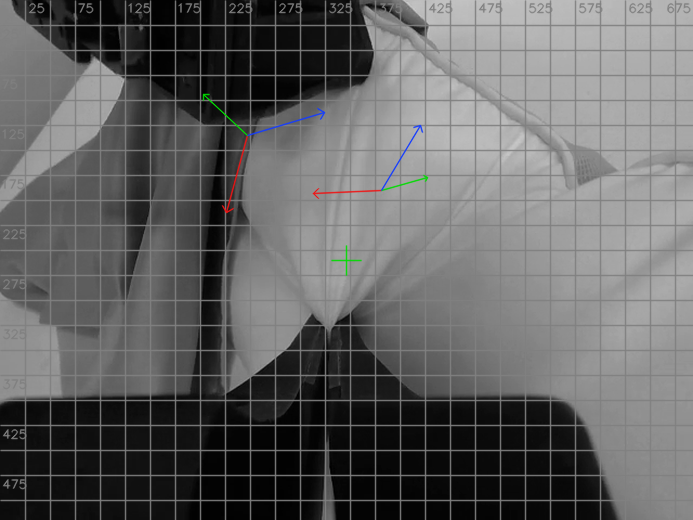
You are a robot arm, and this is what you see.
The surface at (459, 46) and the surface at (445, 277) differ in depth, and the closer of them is the surface at (445, 277).
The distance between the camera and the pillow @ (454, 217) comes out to 154 mm.
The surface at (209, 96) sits 105 mm from the camera.
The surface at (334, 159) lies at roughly 156 mm from the camera.
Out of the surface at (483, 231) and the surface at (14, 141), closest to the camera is the surface at (483, 231).
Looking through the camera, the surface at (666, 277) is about 168 mm away.
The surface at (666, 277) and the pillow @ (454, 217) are 92 mm apart.
